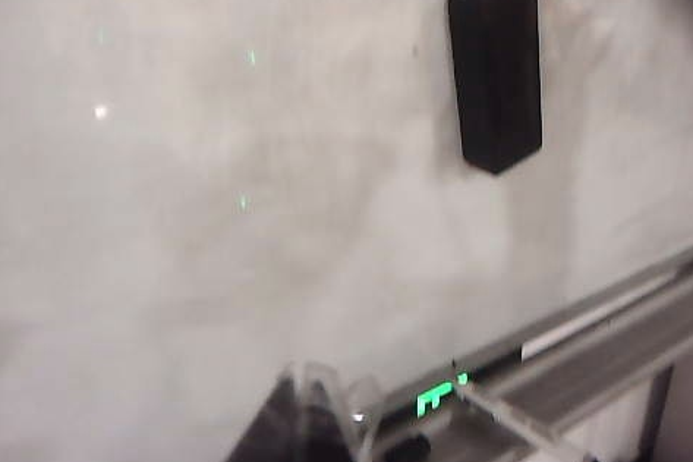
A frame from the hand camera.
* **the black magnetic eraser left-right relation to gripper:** right
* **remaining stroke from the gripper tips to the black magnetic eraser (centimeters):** 31.5
